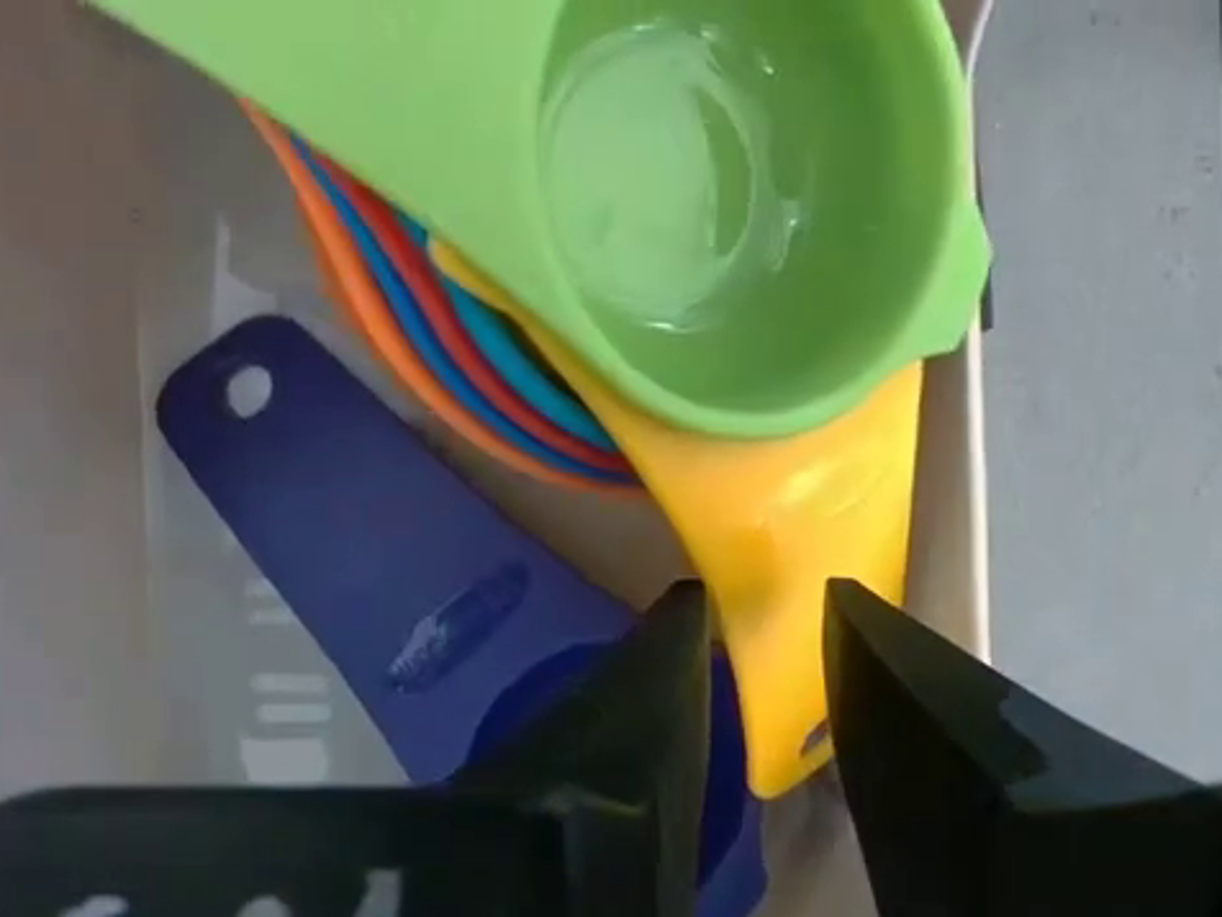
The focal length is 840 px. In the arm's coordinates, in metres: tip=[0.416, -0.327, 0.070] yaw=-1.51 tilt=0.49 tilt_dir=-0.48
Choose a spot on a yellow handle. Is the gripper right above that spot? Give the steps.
Yellow handle: at (794, 579)
Where the gripper would land: (770, 606)
Gap right in the image ~ 0.004 m
Gap up in the image ~ 0.004 m
Image right, in the arm's axes = (cos(yaw), sin(yaw)) = (cos(-1.51), sin(-1.51)) = (0.061, -0.998)
Image up, in the arm's axes = (-sin(yaw), cos(yaw)) = (0.998, 0.061)
Move = gap right * image right + gap up * image up = 0.004 * (0.061, -0.998) + 0.004 * (0.998, 0.061) = (0.004, -0.004) m
Goal = tip + move = (0.416, -0.327) + (0.004, -0.004) = (0.420, -0.331) m
Distance to move = sqrt(0.004**2 + (-0.004)**2) = 0.006 m
Lined up (within 0.02 m)? 0.006 < 0.02, so yes
